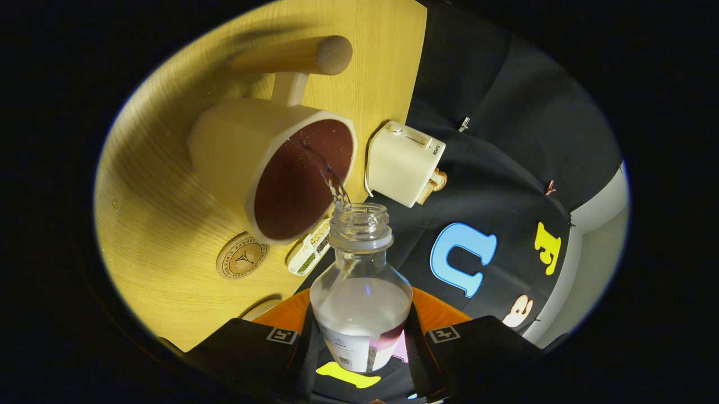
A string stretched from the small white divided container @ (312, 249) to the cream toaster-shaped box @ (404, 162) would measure 277 millimetres.
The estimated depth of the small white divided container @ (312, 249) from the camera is 348 millimetres.
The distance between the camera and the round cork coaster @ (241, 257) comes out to 182 millimetres.
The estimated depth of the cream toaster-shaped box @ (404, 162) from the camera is 364 millimetres.
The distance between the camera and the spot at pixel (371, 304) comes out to 82 millimetres.
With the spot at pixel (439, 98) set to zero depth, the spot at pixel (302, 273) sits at -426 millimetres.
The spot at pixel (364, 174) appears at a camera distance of 504 millimetres.
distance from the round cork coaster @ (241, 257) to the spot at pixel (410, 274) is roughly 586 millimetres
